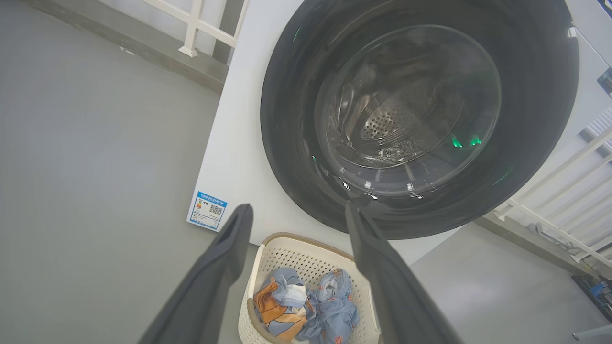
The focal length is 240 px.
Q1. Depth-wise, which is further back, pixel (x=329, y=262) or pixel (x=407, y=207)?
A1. I think pixel (x=329, y=262).

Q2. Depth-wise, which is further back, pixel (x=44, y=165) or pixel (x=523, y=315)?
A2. I think pixel (x=523, y=315).

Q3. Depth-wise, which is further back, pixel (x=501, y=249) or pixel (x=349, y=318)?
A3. I think pixel (x=501, y=249).

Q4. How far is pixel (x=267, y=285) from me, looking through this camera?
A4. Roughly 49.7 cm.

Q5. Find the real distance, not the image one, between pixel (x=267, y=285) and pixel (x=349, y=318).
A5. Approximately 19.0 cm.

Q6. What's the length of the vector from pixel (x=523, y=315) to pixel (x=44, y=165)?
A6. ~169.5 cm

